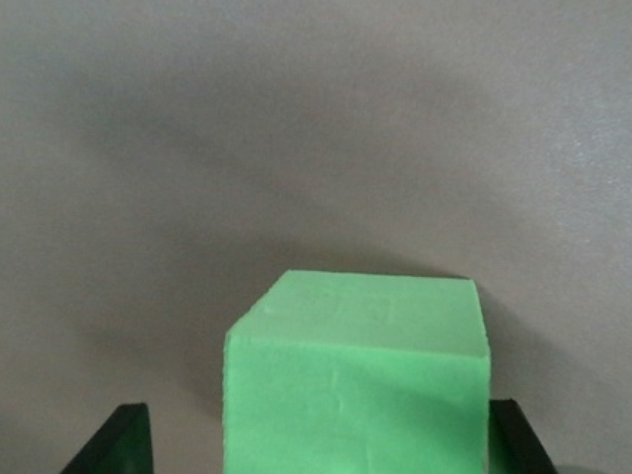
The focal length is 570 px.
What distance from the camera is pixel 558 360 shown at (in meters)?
0.17

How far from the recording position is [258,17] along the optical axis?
0.17 meters

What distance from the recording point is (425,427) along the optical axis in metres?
0.12

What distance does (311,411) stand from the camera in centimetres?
12.4

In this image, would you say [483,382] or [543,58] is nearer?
[483,382]

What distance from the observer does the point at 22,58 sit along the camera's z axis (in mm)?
192

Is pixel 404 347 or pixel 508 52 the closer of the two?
pixel 404 347

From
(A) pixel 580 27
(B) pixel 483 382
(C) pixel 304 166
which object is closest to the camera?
(B) pixel 483 382

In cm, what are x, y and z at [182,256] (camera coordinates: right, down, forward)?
(-4.3, 0.6, 19.3)

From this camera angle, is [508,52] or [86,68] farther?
[86,68]

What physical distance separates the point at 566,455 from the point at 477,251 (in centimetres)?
7.0

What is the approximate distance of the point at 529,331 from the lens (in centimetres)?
17.1

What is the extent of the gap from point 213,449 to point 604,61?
6.91 inches

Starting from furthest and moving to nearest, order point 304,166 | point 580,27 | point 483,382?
point 304,166
point 580,27
point 483,382

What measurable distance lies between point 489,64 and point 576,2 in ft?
0.09

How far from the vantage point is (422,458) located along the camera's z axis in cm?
12.0

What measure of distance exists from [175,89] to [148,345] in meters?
0.09

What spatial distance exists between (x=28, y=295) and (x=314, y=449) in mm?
133

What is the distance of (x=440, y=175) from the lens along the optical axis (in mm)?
168

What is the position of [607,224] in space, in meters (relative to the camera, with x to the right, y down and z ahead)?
(0.084, -0.004, 0.159)

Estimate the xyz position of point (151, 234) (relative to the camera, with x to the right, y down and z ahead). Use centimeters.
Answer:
(-5.4, -0.1, 19.4)

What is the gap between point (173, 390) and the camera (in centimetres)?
20.3

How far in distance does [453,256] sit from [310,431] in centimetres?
7.3
